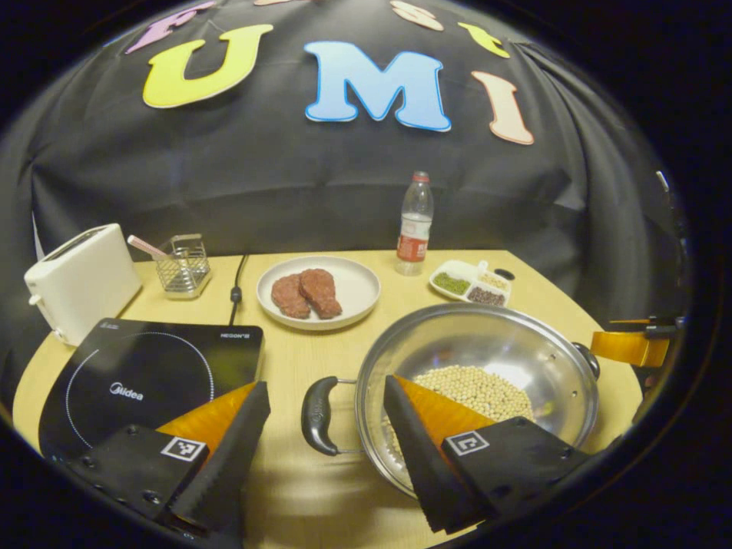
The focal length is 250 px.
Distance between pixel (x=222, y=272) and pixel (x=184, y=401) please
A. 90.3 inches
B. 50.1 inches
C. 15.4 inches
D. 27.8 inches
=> C
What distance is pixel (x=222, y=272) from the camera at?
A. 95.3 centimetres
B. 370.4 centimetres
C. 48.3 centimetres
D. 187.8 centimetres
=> C
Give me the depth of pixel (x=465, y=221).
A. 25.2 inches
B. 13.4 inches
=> A
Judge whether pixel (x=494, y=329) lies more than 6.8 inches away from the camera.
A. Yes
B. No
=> A
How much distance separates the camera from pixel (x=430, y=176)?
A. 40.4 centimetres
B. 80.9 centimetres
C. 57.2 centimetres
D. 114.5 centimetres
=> C
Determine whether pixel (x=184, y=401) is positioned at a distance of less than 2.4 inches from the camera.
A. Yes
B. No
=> B
